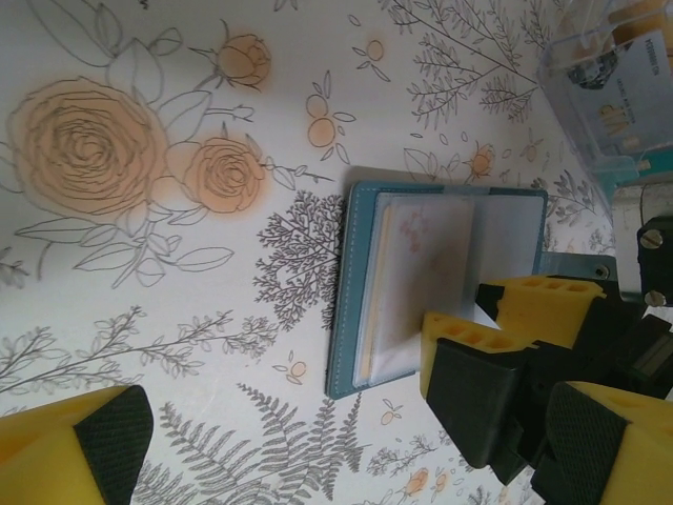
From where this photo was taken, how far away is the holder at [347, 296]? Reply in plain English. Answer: Close to 7.0 inches.
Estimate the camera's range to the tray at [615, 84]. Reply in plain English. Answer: 9.0 inches, roughly.
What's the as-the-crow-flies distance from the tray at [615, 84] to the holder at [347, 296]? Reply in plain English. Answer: Roughly 7.8 inches in a straight line.
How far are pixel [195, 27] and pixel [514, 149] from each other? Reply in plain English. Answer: Estimated: 7.3 inches.
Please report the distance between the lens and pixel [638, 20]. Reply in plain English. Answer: 8.2 inches or so.
